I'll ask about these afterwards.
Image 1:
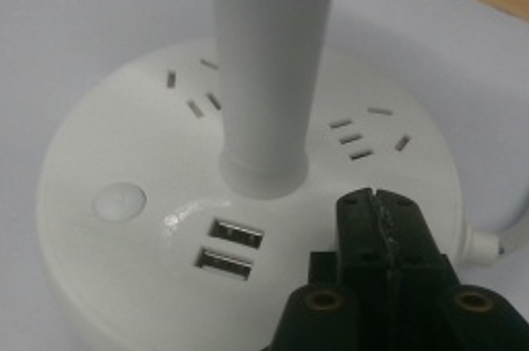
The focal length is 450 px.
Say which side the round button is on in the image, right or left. left
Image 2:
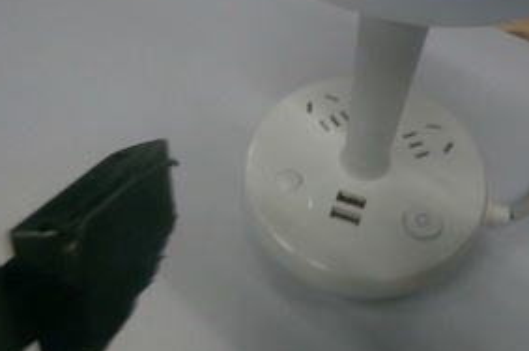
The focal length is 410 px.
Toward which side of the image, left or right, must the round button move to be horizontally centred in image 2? left
